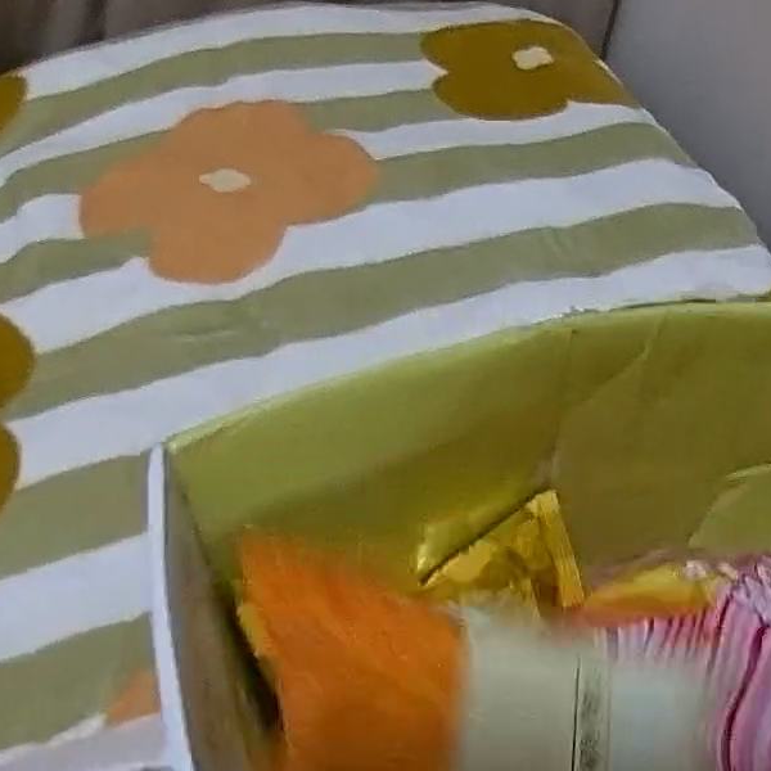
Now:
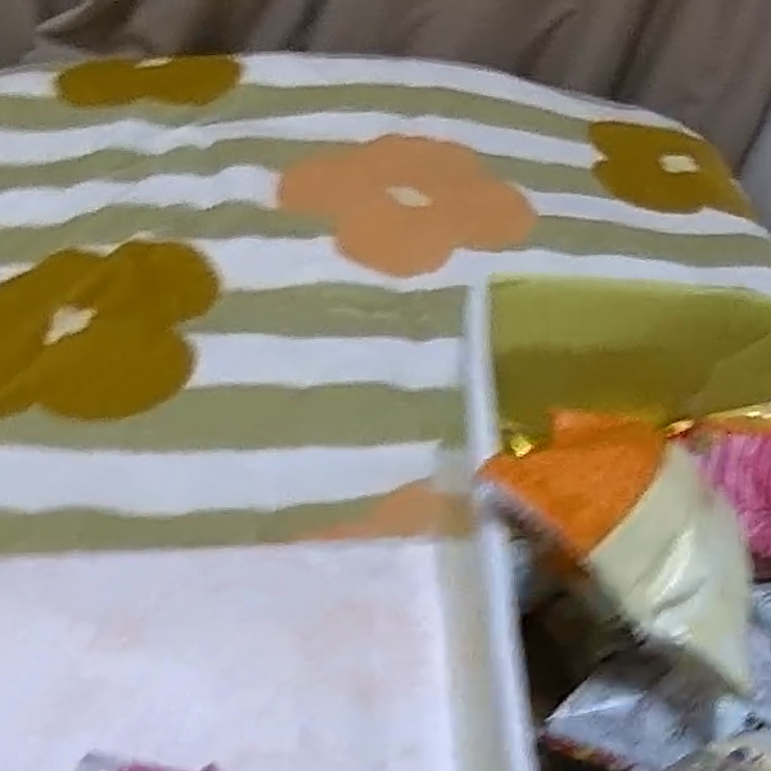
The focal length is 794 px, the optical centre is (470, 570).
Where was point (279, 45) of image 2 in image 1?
[71, 41]
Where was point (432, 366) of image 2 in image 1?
[280, 384]
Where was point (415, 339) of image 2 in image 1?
[259, 354]
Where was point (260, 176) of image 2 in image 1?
[59, 204]
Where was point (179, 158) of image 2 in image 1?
out of view
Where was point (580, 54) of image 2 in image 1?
out of view
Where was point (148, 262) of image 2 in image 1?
out of view
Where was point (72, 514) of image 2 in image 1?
out of view
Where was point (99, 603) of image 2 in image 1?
out of view
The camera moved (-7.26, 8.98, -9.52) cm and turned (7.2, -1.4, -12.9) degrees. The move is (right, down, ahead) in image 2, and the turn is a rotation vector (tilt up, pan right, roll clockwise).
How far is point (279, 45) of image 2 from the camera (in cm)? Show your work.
In image 1: (71, 41)
Lens distortion: too large to triangulate
Estimated depth ≈ 112.0 cm
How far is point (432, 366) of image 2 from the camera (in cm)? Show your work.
In image 1: (280, 384)
Lens distortion: too large to triangulate
Estimated depth ≈ 72.1 cm
